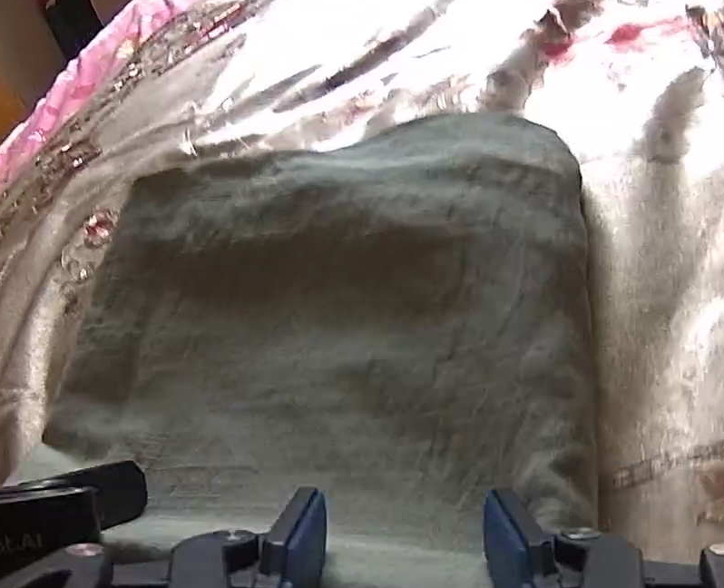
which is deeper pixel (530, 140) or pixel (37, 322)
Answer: Pixel (37, 322).
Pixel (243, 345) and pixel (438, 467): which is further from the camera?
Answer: Pixel (243, 345).
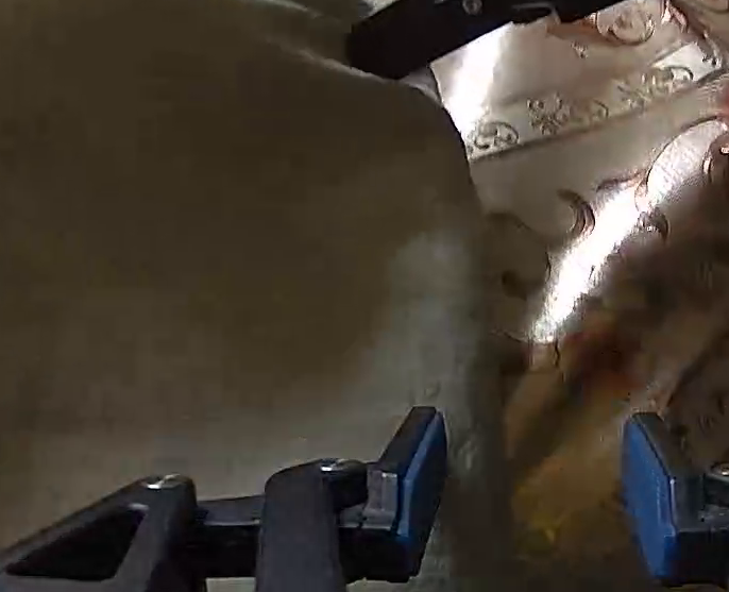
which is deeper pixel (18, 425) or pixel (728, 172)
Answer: Pixel (728, 172).
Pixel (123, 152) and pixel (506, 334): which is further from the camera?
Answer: Pixel (506, 334).
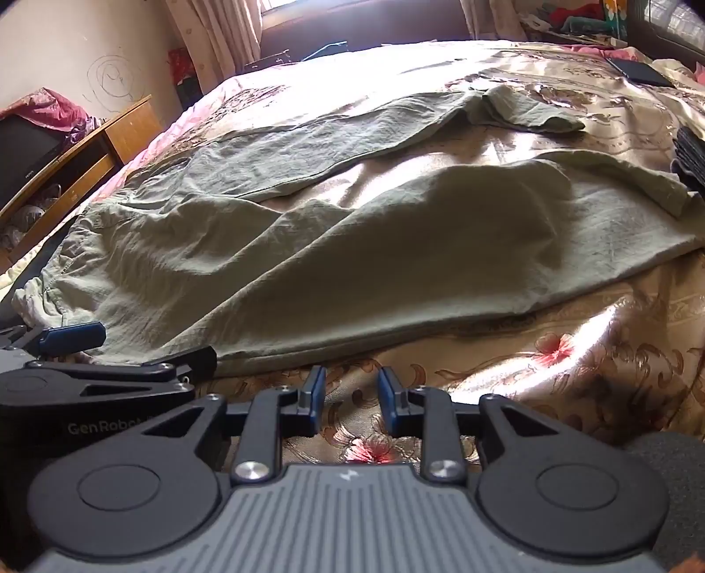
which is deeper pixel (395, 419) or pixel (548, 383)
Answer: Pixel (548, 383).
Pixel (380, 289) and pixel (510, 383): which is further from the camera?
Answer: Pixel (380, 289).
